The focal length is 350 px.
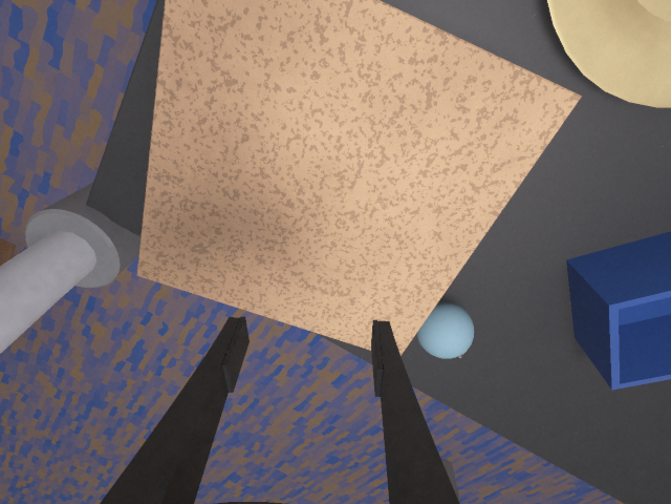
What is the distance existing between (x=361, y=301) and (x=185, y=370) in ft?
5.28

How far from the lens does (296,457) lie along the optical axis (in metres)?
1.94

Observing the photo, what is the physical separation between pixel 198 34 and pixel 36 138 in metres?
1.28

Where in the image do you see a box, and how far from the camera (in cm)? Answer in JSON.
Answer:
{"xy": [330, 159], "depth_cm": 20.4}

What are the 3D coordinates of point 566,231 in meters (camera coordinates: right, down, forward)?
(0.213, -0.019, 0.327)

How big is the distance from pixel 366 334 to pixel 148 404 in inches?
74.93

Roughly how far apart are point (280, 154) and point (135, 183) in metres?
0.19

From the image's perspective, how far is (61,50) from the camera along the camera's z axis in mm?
964

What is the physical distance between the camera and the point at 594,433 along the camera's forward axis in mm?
476

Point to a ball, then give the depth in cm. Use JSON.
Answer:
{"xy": [447, 331], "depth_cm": 33.1}

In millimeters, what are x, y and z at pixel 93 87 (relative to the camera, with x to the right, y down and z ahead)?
(-687, -466, 1008)

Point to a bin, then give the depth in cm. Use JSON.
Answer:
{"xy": [639, 324], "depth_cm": 36.8}

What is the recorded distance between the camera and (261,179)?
0.21m

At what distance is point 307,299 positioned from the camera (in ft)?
0.85

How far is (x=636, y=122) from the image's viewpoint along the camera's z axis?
27.6cm

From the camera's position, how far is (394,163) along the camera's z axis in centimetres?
20.3

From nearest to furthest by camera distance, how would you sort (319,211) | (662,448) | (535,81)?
1. (535,81)
2. (319,211)
3. (662,448)

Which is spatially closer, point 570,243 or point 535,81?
point 535,81

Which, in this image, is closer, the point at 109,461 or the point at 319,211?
the point at 319,211

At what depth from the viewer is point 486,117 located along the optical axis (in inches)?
7.40
